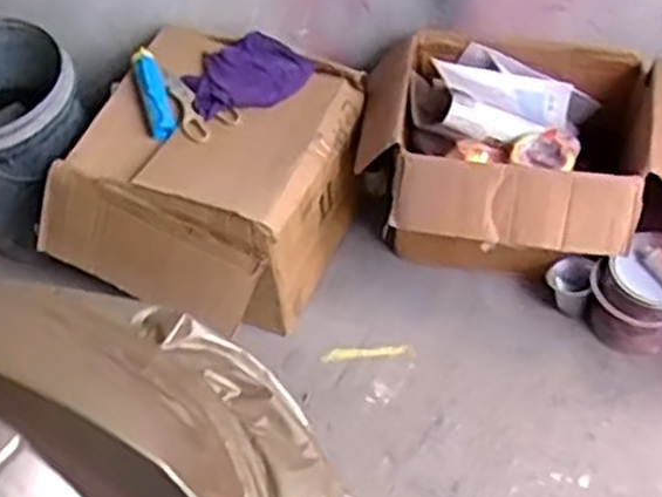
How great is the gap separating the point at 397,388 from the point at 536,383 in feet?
0.832

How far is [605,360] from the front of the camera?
1.591 meters

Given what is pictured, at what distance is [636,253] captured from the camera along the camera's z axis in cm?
154.3

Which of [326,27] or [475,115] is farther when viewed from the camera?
[326,27]

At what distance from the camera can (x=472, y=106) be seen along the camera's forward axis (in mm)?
1525

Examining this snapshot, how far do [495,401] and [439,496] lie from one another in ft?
0.746

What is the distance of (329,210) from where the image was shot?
1.632 metres

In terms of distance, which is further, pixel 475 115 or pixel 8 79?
pixel 8 79

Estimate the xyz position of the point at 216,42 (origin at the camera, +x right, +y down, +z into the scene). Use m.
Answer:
(-0.217, -0.387, 1.664)

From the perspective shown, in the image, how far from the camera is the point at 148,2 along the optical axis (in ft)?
5.681

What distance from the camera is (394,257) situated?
176.1 centimetres

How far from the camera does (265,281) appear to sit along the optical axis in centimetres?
156.7

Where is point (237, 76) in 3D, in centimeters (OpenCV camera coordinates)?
(-17.0, -31.1, 159.7)

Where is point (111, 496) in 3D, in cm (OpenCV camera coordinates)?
(-9.5, 10.8, 37.3)

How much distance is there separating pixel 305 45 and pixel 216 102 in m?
0.246

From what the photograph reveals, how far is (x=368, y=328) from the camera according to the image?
5.458 ft

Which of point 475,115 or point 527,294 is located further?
point 527,294

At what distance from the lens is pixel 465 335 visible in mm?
1665

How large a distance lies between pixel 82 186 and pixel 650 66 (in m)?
1.009

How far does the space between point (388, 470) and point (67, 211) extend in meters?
0.716

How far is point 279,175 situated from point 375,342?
38.1 cm
